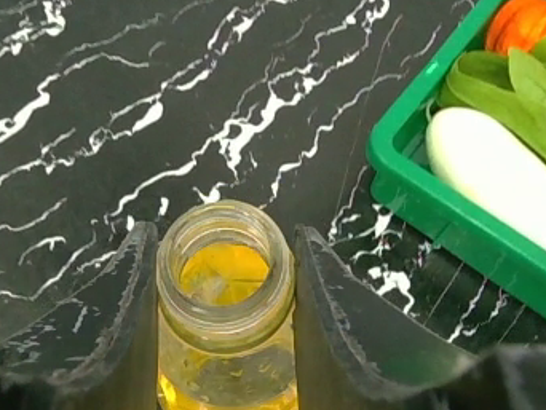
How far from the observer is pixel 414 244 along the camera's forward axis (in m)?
0.38

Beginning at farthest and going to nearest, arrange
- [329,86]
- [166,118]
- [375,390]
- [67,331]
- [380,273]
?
[329,86] → [166,118] → [380,273] → [67,331] → [375,390]

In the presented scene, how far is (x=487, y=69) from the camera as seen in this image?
377 millimetres

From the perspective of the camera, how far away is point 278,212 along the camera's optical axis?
0.38 meters

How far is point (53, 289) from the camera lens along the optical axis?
0.34 meters

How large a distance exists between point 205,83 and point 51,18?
0.392 feet

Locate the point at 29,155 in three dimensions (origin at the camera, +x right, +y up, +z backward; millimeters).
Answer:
(-149, 30, -373)

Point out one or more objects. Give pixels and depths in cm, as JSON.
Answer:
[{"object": "orange juice bottle", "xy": [227, 337], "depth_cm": 12.8}]

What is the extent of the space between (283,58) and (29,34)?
0.17m

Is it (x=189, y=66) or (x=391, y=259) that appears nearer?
(x=391, y=259)

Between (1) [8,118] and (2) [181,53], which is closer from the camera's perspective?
(1) [8,118]

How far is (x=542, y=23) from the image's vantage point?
0.38 metres

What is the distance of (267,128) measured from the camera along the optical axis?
15.89 inches

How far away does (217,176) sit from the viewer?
38.4cm

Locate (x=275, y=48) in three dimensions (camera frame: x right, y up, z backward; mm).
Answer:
(1, 110, -434)

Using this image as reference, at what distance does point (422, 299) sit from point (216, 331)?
25.9cm

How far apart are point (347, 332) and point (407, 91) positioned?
0.29 metres

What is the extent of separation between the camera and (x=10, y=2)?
0.42 metres
